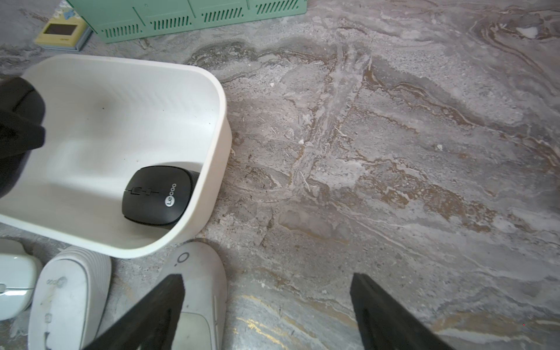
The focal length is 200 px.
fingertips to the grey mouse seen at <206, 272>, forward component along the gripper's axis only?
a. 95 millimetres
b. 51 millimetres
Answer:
b
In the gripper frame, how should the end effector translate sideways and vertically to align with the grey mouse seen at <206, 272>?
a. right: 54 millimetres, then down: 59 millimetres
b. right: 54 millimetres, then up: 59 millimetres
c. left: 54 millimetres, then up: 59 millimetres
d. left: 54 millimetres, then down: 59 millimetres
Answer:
d
